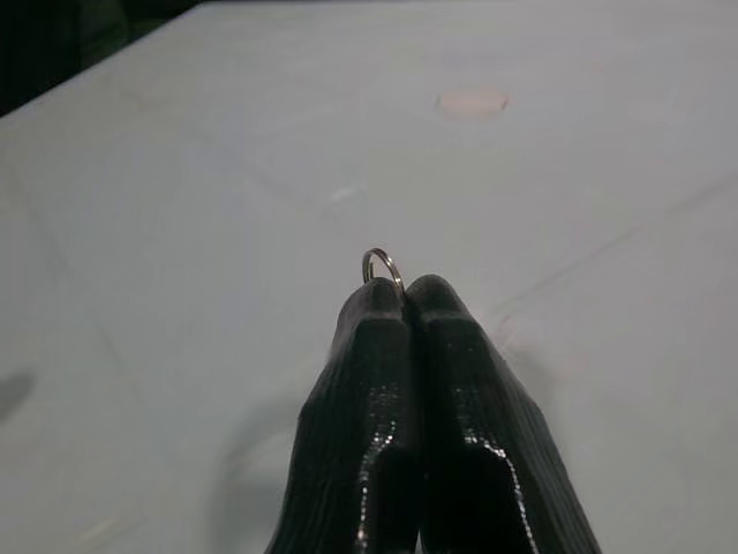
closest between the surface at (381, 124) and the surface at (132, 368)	The surface at (132, 368).
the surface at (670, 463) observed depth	12.0 cm.
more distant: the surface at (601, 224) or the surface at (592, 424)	The surface at (601, 224).
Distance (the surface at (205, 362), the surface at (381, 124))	20.5 cm.
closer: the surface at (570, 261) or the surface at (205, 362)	The surface at (205, 362).
